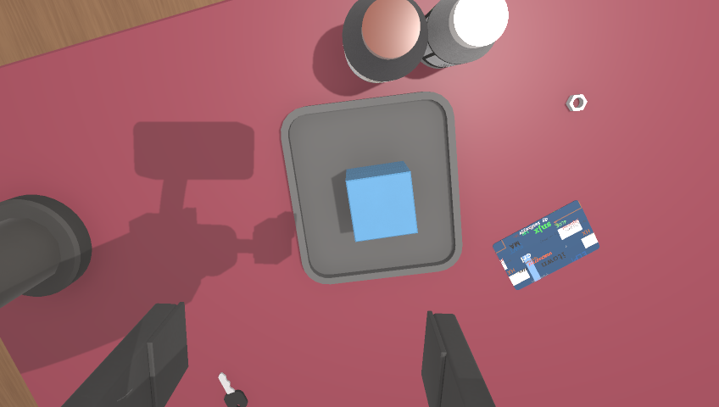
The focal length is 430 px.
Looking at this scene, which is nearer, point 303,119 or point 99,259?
point 303,119

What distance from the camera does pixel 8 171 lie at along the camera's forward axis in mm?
373

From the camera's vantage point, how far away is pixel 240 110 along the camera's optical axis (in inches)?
14.27

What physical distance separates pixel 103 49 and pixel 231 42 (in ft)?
0.342

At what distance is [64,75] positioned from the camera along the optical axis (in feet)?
1.158

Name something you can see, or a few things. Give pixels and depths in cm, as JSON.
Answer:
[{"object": "card", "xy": [546, 245], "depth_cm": 39.7}, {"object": "nut", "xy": [581, 103], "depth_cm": 36.2}, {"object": "cube", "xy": [381, 201], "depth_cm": 33.0}, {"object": "key", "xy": [232, 393], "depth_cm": 43.1}, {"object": "tray", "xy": [364, 143], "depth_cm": 36.8}, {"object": "bottle", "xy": [384, 39], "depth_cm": 22.3}]

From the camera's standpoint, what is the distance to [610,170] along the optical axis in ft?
1.248

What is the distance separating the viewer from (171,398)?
0.435 metres

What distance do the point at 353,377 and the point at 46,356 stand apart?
0.301 m

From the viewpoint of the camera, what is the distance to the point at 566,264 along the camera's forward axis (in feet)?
1.321

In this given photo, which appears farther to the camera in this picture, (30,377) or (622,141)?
(30,377)

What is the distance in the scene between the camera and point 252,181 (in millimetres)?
378

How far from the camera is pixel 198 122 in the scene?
0.364m

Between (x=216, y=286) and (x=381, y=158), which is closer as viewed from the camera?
(x=381, y=158)

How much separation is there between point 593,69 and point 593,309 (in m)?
0.224

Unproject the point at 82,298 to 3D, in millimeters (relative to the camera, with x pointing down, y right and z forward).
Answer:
(89, -260, 405)

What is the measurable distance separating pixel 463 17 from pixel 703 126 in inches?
10.93

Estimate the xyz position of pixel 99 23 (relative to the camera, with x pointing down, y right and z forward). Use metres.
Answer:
(-0.411, -0.593, 0.983)
